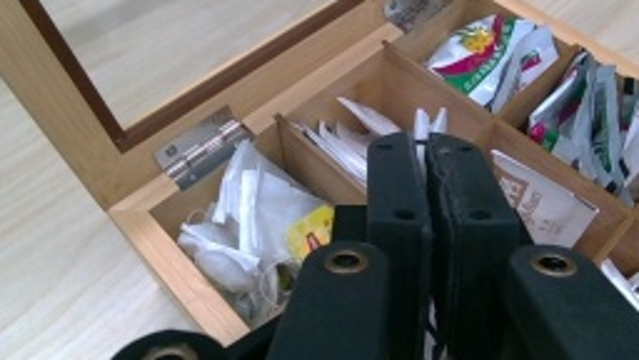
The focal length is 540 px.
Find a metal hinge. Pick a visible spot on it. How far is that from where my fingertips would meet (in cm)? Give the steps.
Where the fingertips would meet: pixel (420, 188), depth ≈ 11.4 cm
Metal hinge: pixel (200, 148), depth ≈ 23.3 cm
Ahead = object depth − fingertip depth = 23.3 − 11.4 = 11.9 cm
Right of the fingertips ≈ -8.4 cm
Down from the fingertips ≈ -0.9 cm
Distance = √(ahead² + right² + down²) = √(11.9² + (-8.4)² + (-0.9)²) = 14.6 cm
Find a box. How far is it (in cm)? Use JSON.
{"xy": [335, 51], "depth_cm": 26.7}
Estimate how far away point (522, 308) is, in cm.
6.9
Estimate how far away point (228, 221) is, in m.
0.216
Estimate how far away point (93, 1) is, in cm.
19.5
